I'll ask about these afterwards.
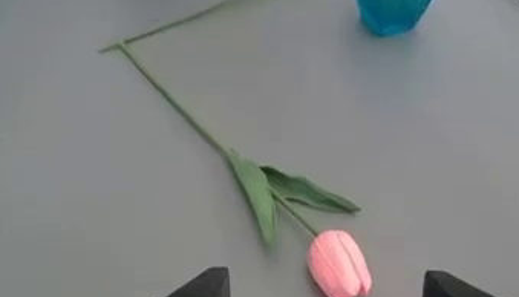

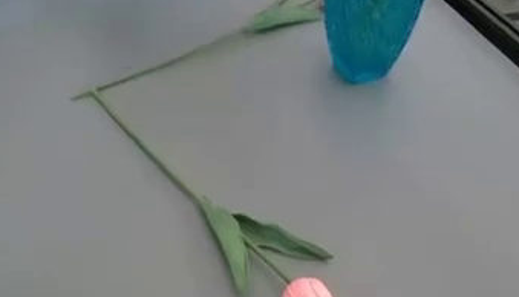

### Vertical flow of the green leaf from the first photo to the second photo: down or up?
Down.

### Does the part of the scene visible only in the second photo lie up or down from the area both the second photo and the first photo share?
Up.

